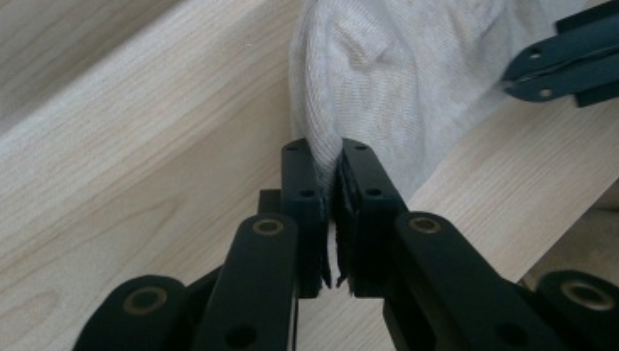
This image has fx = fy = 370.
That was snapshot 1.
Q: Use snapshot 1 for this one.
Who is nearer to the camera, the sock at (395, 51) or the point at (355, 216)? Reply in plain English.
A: the point at (355, 216)
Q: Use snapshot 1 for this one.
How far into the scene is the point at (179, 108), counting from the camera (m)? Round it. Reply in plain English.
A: Estimated at 0.12 meters.
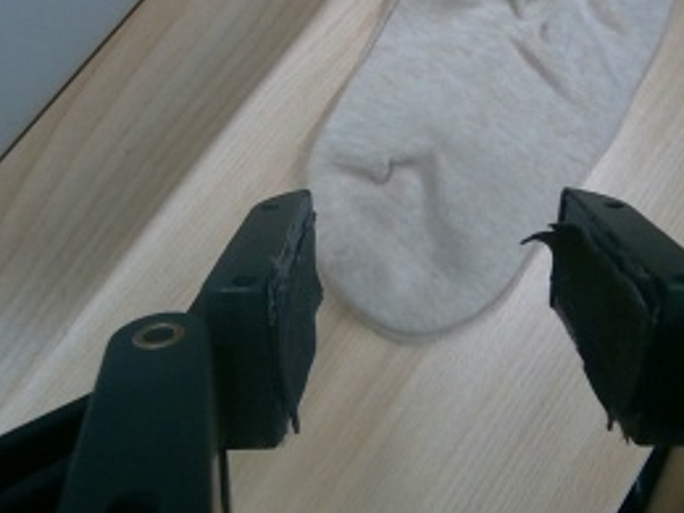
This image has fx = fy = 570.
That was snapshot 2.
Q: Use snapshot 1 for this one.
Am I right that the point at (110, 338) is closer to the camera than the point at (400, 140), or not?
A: Yes
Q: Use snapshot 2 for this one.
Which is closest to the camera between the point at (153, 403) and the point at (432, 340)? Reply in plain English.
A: The point at (153, 403), it seems.
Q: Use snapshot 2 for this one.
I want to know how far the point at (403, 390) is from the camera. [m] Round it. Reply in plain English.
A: Somewhere near 0.18 meters.
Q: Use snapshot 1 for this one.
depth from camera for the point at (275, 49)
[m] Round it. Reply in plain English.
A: 0.13 meters or so.
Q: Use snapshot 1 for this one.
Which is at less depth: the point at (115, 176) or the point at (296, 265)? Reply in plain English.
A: The point at (296, 265) is closer.
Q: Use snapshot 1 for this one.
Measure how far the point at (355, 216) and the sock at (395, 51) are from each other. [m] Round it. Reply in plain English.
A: Estimated: 0.06 meters.
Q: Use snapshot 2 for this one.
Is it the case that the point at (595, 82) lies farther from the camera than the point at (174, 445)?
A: Yes
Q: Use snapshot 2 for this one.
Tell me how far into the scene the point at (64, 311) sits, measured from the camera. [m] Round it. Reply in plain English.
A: The point at (64, 311) sits about 0.17 meters away.
